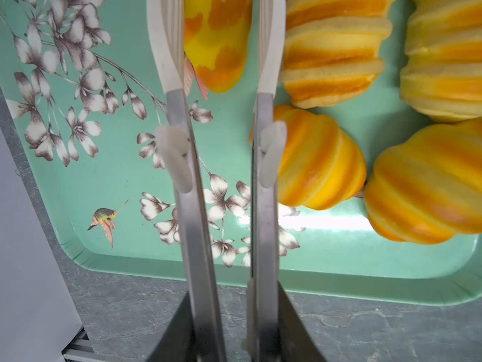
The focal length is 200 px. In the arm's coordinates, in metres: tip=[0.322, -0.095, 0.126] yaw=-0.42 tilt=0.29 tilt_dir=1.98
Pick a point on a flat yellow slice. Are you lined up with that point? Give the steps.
Flat yellow slice: pixel (219, 62)
Going straight down, the gripper lands at: (252, 202)
Offset right in the picture ≈ -0.022 m
Offset up in the picture ≈ 0.107 m
Picture right, in the arm's axes = (cos(yaw), sin(yaw)) = (cos(-0.42), sin(-0.42)) = (0.913, -0.408)
Picture up, in the arm's axes = (-sin(yaw), cos(yaw)) = (0.408, 0.913)
Move = offset right × picture right + offset up × picture up = -0.022 × (0.913, -0.408) + 0.107 × (0.408, 0.913) = (0.024, 0.107) m
Target = tip + move = (0.322, -0.095) + (0.024, 0.107) = (0.346, 0.012) m
Length of the move = √(0.024² + 0.107²) = 0.110 m
Lined up (within 0.02 m)? 0.110 ≥ 0.02, so no
